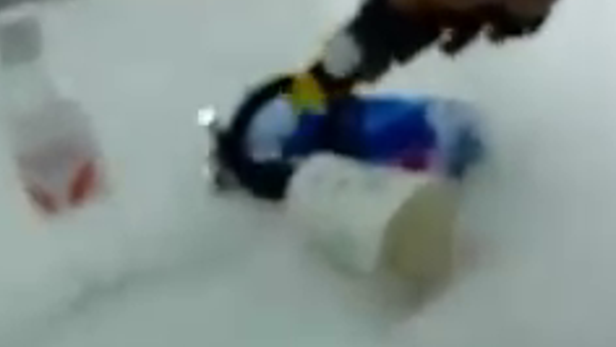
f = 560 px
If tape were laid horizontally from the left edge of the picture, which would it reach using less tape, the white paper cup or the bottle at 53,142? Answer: The bottle.
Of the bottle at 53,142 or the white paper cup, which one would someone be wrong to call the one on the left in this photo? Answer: The white paper cup.
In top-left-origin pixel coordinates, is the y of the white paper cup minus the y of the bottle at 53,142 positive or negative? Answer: Positive.
